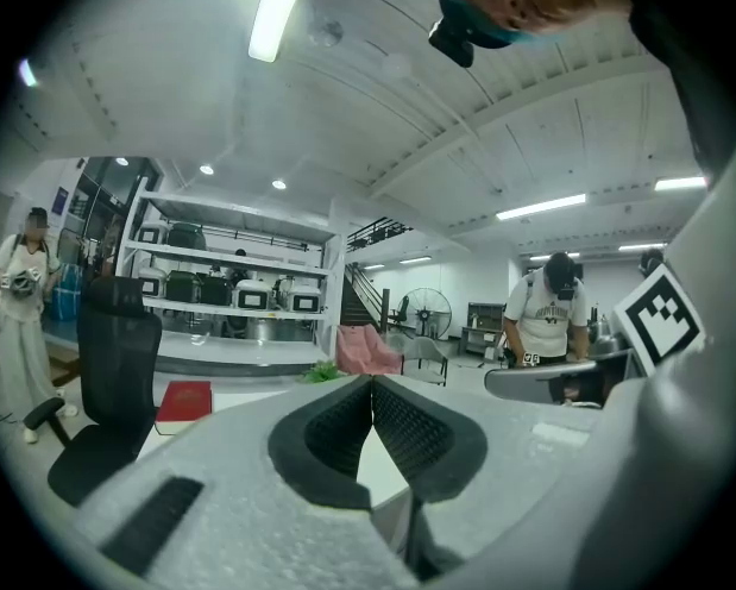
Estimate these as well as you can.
closer to camera (the surface at (x=391, y=168) vs the surface at (x=259, y=382)): the surface at (x=259, y=382)
real distance the surface at (x=259, y=382) to the surface at (x=457, y=228): 431cm
which nearer the surface at (x=356, y=328) or the surface at (x=457, y=228): the surface at (x=356, y=328)
the surface at (x=455, y=255) depth value: 476cm
greater camera distance (the surface at (x=226, y=341), the surface at (x=469, y=267)): the surface at (x=469, y=267)
line length the surface at (x=391, y=168) to the surface at (x=455, y=255): 354cm
